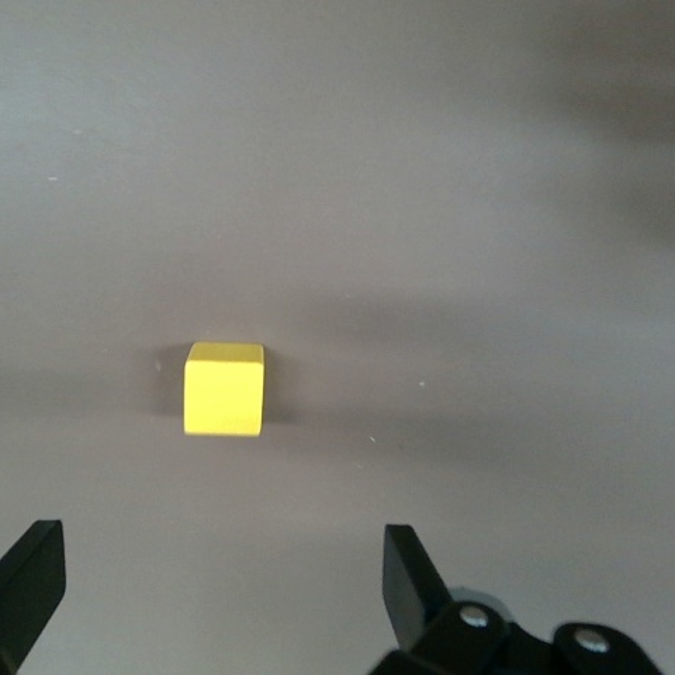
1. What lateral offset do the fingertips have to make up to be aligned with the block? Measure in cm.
1.4 centimetres to the left
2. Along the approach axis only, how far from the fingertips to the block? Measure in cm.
17.9 centimetres
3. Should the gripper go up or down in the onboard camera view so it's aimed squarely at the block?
Up
